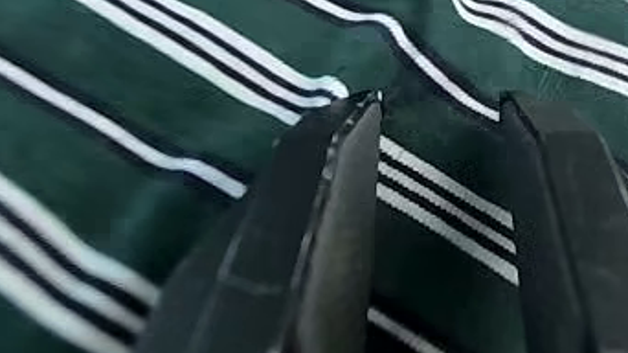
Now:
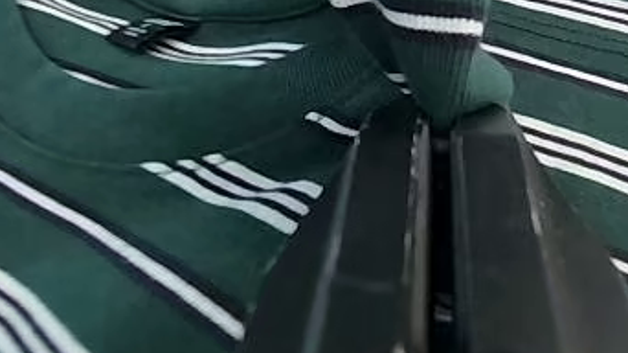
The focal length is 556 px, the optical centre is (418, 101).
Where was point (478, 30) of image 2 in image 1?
moved
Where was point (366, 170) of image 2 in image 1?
on the gripper
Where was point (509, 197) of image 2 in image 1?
on the gripper
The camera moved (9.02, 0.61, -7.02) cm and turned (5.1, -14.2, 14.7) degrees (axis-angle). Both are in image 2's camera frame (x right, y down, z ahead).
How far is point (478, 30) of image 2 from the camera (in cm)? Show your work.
Same point in image 1: it moved, so can't triangulate
Estimated depth ≈ 7.7 cm
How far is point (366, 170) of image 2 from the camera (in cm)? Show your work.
Same point in image 1: it moves with the camera, so can't triangulate
Estimated depth ≈ 6.8 cm
